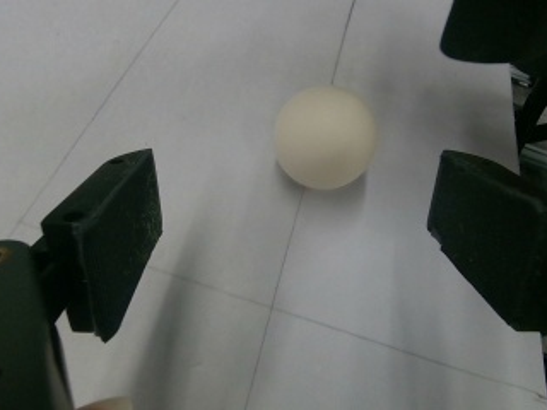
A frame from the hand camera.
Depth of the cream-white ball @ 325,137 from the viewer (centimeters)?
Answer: 13.0 cm.
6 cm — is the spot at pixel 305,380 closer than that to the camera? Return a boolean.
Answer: False
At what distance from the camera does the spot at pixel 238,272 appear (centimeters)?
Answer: 13.4 cm.
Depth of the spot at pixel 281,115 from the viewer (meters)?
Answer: 0.141 m.
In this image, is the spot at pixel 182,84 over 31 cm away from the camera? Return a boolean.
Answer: False
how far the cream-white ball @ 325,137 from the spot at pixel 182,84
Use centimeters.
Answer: 8.2 cm.
